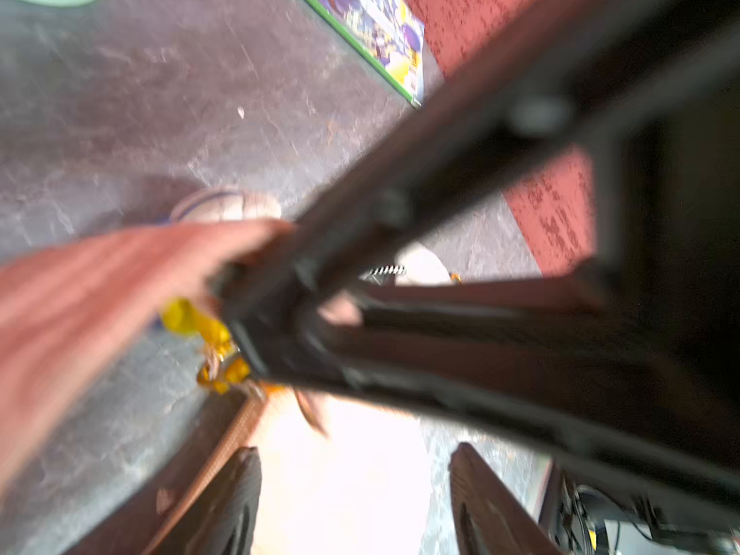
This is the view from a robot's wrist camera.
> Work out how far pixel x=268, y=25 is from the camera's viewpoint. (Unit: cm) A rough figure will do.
~31 cm
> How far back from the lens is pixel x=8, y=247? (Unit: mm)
~138 mm
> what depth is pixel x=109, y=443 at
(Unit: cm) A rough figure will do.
~14 cm
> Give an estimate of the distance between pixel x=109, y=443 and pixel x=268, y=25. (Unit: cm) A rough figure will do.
~34 cm
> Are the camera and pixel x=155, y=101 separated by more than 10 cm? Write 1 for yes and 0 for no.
1
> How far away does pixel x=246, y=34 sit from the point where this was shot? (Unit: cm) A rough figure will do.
~28 cm
